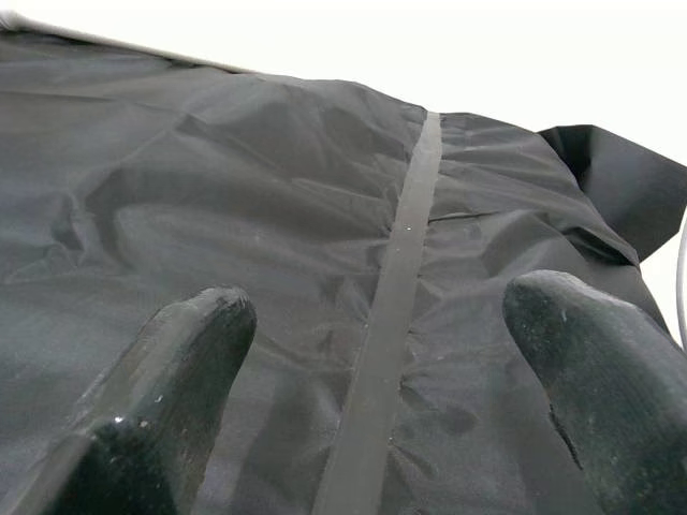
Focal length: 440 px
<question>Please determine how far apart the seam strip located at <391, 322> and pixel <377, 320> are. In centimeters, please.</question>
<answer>0.6</answer>
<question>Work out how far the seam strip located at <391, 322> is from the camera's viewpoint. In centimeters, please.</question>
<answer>17.9</answer>
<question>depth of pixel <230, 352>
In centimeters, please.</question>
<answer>8.9</answer>
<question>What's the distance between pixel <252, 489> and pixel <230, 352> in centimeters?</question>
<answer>5.5</answer>
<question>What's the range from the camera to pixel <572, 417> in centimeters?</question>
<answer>7.9</answer>
